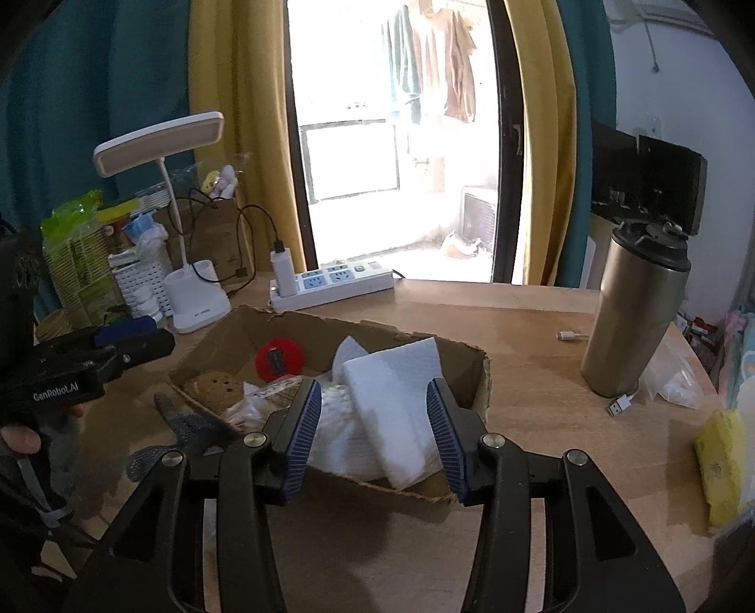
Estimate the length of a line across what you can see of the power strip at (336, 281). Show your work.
Actual size ~ 18.5 cm
Endpoints: (269, 297), (388, 269)
Size in pixels = sqrt((388 - 269)**2 + (297 - 269)**2) = 122 px
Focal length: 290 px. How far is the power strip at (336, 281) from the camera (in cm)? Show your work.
Distance from the camera = focal length * actual size / size in pixels = 290 * 18.5 / 122 = 44.0 cm
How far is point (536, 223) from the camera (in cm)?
76.4
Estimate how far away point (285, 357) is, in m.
0.28
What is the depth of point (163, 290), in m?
0.41
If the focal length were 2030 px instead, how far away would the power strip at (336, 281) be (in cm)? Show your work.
Distance from the camera = focal length * actual size / size in pixels = 2030 * 18.5 / 122 = 307.8 cm
